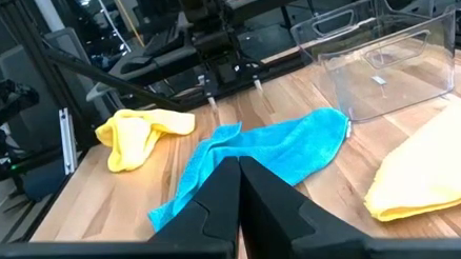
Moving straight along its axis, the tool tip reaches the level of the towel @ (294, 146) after 30.6 cm.
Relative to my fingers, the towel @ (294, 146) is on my right.
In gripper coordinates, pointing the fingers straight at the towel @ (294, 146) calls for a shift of 9.9 cm right and 14.1 cm down.
